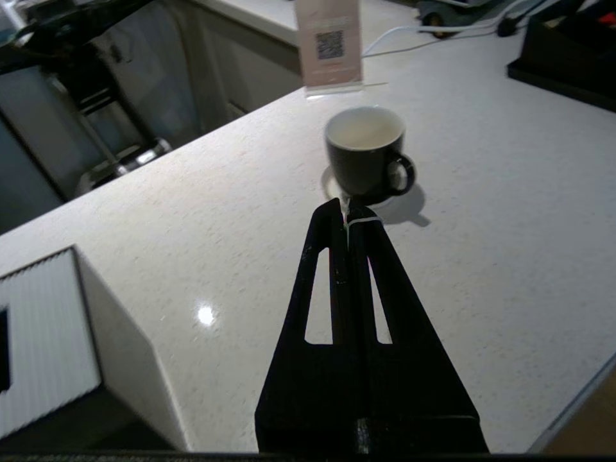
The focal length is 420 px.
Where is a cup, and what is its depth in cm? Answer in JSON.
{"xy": [366, 129], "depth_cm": 50.5}
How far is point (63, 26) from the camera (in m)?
1.085
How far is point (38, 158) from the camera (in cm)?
151.6
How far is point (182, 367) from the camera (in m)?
0.406
